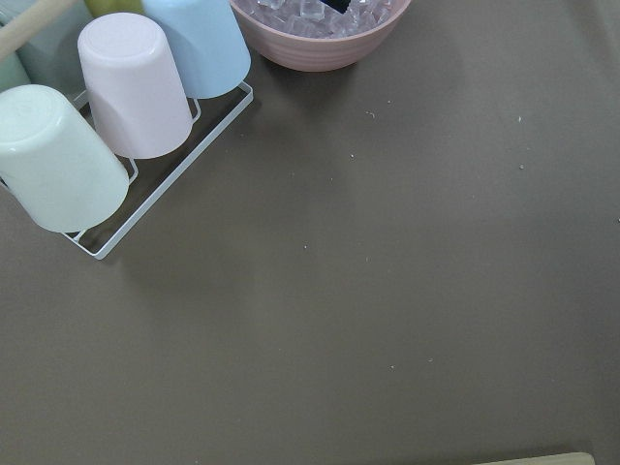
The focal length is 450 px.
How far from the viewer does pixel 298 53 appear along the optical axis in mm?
423

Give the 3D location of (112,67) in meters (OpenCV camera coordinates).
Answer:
(-0.130, -0.111, 0.297)

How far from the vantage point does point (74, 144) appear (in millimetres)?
286

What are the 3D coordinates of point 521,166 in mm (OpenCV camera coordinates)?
(223, -73, 476)

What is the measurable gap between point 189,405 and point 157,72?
0.26m

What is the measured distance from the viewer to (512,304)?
427 mm

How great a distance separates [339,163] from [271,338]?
0.19 m

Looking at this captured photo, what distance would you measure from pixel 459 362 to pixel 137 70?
35.3cm

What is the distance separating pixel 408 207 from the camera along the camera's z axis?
450 mm

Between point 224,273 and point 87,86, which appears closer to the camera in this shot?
point 87,86

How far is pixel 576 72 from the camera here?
1.716 ft

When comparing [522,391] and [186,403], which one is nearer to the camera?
[186,403]

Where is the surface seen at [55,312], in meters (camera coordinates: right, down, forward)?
(-0.222, 0.067, 0.392)

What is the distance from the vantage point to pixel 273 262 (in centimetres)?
42.2

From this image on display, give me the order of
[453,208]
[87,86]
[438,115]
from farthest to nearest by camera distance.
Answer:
1. [438,115]
2. [453,208]
3. [87,86]

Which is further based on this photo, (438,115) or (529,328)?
(438,115)

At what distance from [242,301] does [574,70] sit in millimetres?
463

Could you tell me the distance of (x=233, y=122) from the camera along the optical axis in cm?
46.6

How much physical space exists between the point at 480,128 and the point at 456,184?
7.6 centimetres

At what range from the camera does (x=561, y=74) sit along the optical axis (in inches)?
20.48

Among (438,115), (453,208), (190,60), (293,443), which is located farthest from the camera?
(438,115)

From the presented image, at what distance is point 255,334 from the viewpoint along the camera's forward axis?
1.310 feet

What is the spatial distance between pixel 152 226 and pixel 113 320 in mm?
91
